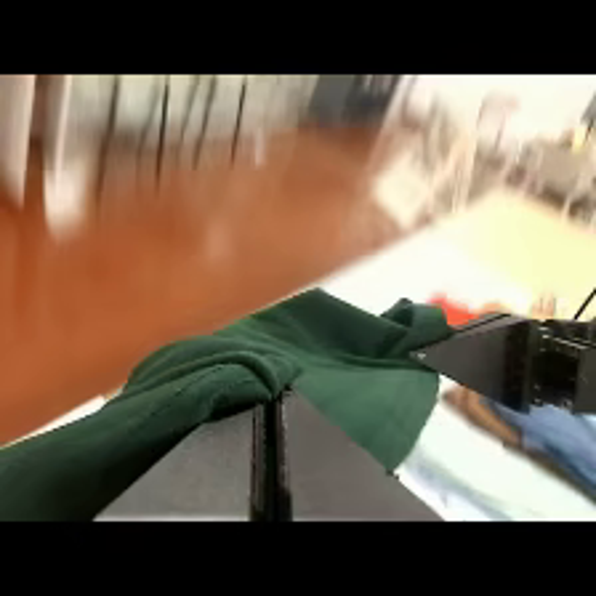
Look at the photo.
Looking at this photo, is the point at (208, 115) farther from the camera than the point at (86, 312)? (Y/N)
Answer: Y
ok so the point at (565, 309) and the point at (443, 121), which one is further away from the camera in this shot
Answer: The farther one is the point at (443, 121).
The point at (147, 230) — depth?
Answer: 2.88 m or so.
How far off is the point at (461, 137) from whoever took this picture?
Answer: The point at (461, 137) sits about 3.69 m away.
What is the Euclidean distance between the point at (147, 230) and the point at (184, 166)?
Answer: approx 0.57 m
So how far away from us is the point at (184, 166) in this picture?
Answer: Around 3.29 m.
